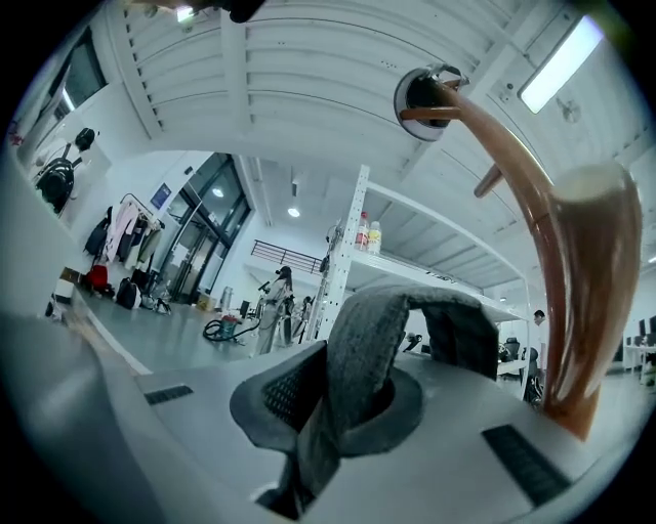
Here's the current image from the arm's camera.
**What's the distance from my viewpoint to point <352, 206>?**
0.67 metres

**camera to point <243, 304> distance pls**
5.71 metres

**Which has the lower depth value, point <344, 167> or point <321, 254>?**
Point <344, 167>

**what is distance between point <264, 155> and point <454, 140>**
2.02 metres

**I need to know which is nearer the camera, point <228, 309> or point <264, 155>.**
Point <264, 155>

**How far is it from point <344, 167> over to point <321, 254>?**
5.18 metres

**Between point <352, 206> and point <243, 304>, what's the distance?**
6.53 metres

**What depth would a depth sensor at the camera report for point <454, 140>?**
1.02 metres

